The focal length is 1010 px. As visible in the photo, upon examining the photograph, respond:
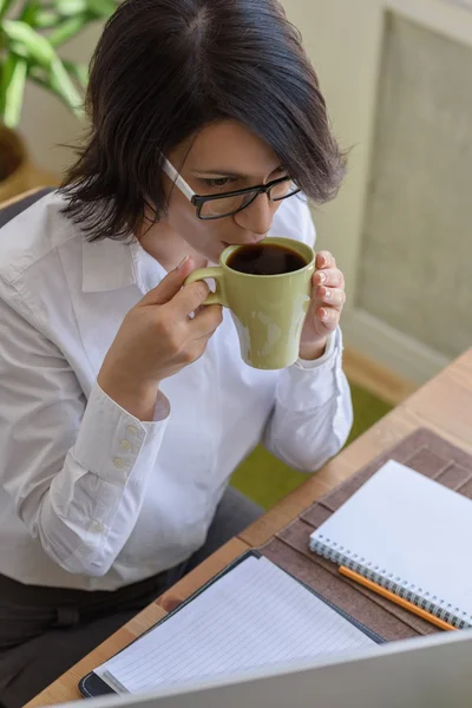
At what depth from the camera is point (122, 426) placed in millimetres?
1092

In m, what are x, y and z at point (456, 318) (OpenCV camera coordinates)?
(0.51, -0.08, 2.37)

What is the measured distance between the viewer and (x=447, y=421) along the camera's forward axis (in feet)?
4.36

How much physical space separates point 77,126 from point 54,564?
6.79 feet

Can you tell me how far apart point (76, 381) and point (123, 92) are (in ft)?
1.14

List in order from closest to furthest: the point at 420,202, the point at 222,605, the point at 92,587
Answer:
the point at 222,605, the point at 92,587, the point at 420,202

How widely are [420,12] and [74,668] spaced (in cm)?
153

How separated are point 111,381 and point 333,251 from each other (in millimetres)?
1507

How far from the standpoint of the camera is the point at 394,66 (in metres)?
2.16

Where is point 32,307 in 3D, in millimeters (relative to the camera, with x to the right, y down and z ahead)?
(-234, -54, 1166)

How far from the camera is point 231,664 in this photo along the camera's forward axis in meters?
1.01

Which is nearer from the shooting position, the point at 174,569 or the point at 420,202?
the point at 174,569

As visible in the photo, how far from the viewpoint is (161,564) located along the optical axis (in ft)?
4.53

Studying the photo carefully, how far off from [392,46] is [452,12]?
0.58 ft

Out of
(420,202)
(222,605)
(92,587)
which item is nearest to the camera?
(222,605)

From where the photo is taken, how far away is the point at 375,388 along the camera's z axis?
8.29 feet

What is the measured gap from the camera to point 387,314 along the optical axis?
2521 millimetres

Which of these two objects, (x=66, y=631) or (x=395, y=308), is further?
(x=395, y=308)

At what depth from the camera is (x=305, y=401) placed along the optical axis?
4.34ft

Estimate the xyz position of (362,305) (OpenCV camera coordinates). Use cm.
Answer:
(32, -12, 257)

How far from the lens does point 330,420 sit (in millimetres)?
1377

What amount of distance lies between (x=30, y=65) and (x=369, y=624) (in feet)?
5.67

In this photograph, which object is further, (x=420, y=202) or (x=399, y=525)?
(x=420, y=202)
